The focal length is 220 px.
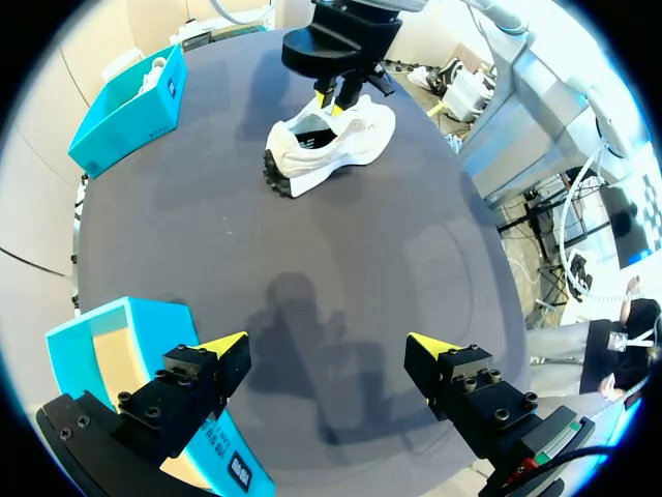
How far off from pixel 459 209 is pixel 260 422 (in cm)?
54.2

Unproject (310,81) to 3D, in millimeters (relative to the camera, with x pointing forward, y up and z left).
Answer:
(451, 460, 49)

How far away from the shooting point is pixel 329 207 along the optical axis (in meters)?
0.355

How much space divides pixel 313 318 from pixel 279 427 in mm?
189

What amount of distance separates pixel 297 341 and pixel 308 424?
0.141 m

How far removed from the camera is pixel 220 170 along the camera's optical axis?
1.137ft

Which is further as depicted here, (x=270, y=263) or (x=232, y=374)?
(x=270, y=263)

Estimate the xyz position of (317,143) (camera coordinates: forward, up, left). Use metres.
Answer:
(0.339, 0.187, 0.021)

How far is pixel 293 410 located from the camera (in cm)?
26.4

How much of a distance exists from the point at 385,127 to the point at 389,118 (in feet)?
0.088

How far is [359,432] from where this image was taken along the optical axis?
0.265 meters

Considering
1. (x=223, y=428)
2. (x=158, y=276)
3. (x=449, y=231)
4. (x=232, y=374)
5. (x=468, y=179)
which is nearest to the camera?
(x=232, y=374)

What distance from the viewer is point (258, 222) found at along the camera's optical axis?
33.2 cm

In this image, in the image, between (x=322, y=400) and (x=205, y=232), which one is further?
(x=205, y=232)

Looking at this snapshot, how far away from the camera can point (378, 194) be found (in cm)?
37.5

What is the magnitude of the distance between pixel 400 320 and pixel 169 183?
0.487 metres

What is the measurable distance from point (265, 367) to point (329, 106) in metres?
0.403

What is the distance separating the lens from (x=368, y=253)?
1.127 ft

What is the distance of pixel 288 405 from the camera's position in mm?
265

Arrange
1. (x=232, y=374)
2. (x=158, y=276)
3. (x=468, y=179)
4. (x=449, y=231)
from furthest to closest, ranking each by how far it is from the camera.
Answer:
(x=468, y=179) > (x=449, y=231) > (x=158, y=276) > (x=232, y=374)

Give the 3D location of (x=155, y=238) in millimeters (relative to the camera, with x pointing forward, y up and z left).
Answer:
(297, 26, 306)

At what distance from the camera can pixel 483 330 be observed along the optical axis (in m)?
0.338

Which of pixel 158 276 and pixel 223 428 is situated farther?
pixel 158 276
